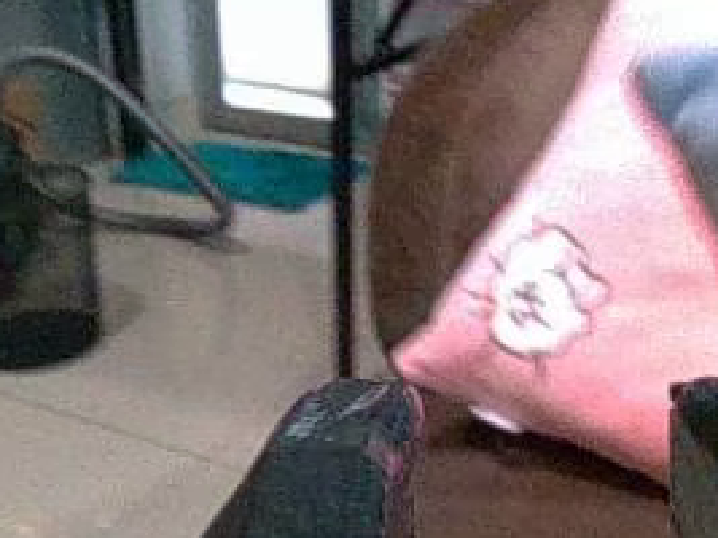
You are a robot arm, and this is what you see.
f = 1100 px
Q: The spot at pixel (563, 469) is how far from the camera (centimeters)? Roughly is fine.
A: 67 centimeters
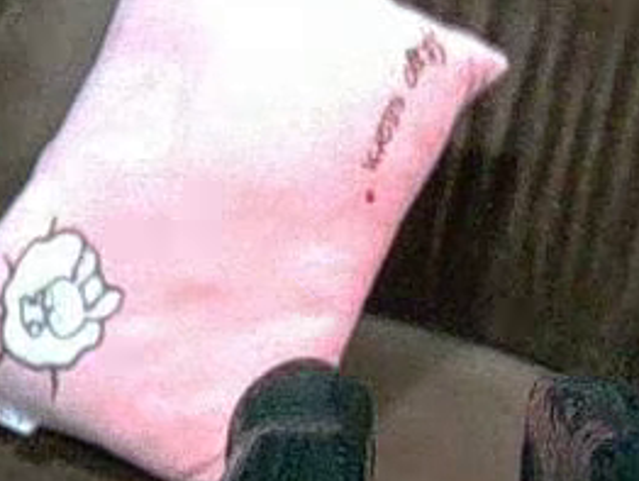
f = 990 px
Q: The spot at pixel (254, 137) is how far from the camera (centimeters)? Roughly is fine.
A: 63 centimeters
